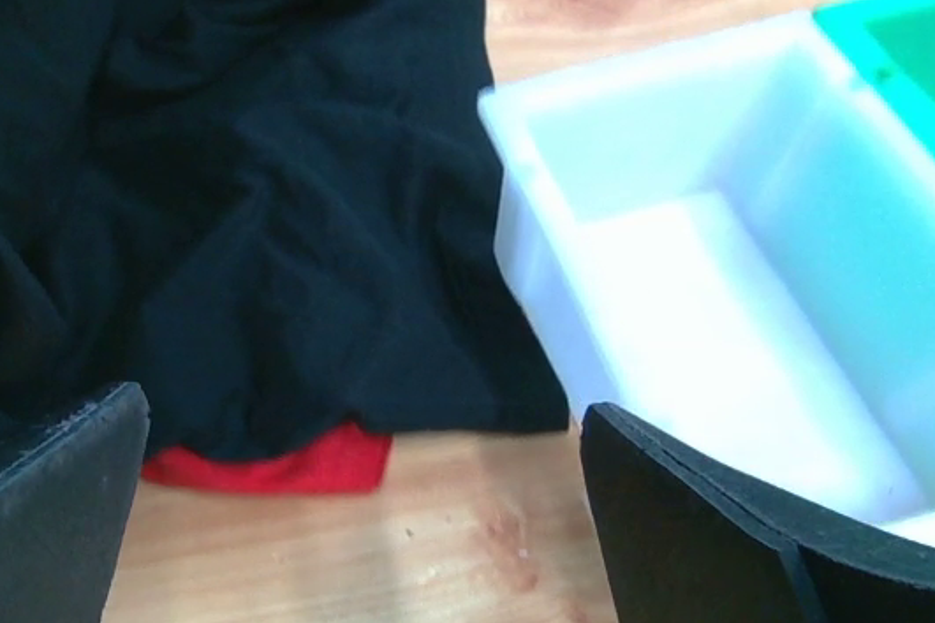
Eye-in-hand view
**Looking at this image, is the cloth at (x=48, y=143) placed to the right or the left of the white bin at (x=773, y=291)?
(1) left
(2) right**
(1) left

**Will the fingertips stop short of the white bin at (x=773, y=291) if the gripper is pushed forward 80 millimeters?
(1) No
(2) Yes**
(2) Yes

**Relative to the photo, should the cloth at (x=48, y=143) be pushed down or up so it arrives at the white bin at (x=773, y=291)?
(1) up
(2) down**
(2) down

